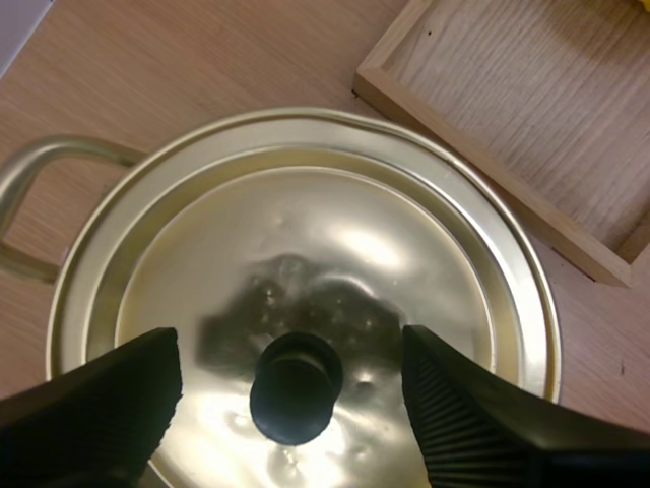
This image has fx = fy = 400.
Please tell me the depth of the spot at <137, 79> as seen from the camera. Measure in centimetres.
20.0 centimetres or so.

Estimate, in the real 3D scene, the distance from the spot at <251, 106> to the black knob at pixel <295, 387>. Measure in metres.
The distance is about 0.149 metres.

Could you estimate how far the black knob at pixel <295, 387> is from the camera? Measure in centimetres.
Depth: 10.1 centimetres.

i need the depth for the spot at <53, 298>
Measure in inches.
It's 5.1 inches away.

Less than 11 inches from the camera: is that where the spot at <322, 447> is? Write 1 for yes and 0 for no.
1

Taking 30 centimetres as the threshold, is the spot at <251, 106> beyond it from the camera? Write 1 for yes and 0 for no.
0

